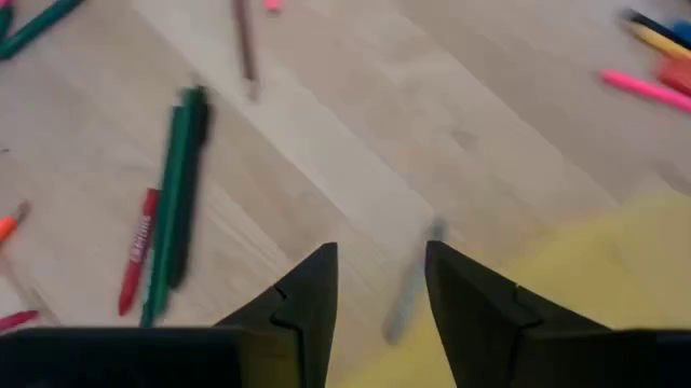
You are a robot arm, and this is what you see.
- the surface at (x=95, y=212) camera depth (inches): 9.6
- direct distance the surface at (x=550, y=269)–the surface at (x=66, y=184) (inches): 13.5
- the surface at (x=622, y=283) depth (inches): 9.1
